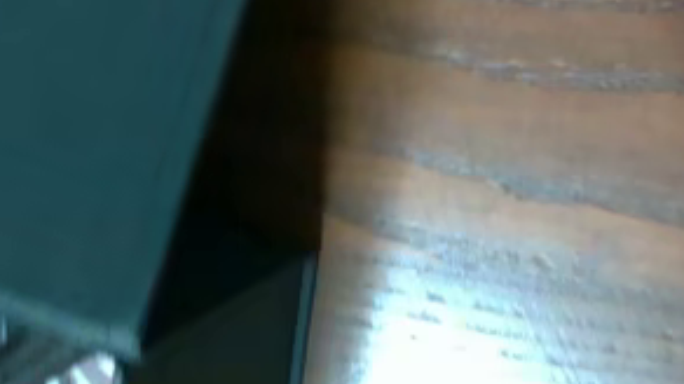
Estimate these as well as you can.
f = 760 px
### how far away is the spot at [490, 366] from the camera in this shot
0.192 m

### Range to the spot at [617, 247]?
0.176 m

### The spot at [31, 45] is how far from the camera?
0.149 m

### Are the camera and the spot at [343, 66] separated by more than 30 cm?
no

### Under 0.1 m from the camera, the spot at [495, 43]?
no

